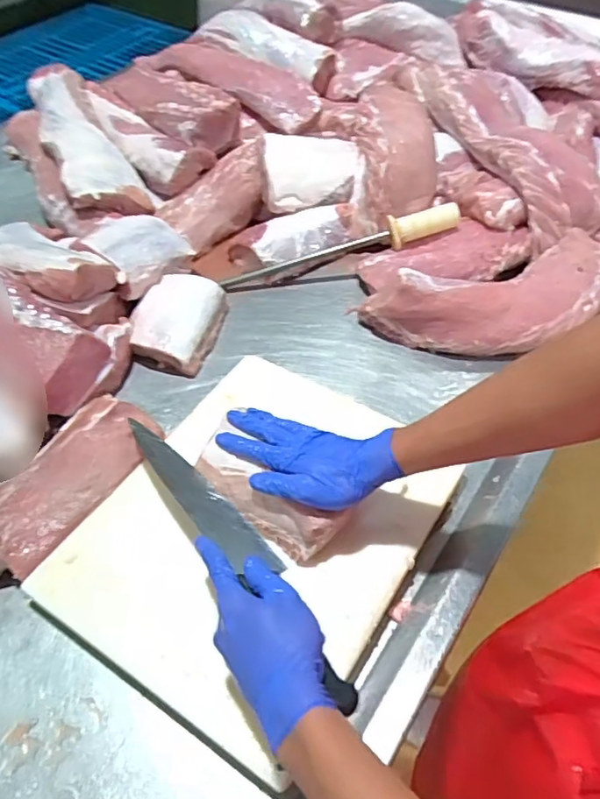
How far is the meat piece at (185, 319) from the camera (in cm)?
79.8
